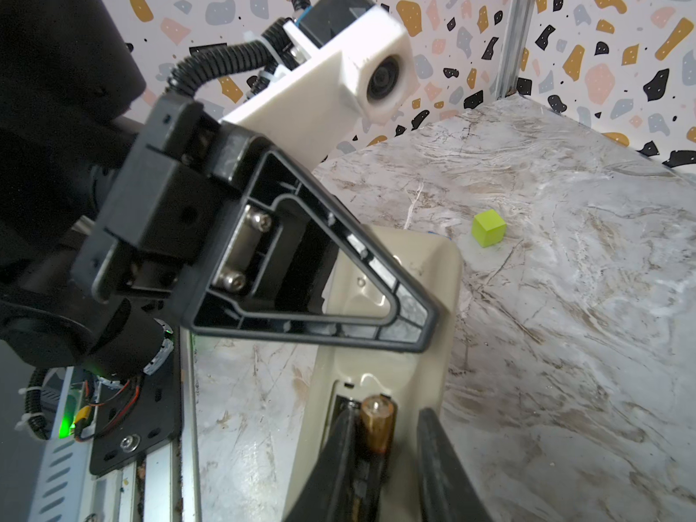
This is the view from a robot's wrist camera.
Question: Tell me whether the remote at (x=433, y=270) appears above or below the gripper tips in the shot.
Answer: Above

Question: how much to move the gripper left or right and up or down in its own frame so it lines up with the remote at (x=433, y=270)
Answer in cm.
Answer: Right 1.8cm, up 3.7cm

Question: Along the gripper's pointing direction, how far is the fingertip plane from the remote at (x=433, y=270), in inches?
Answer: 1.2in

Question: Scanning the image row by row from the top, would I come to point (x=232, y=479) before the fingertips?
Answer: No

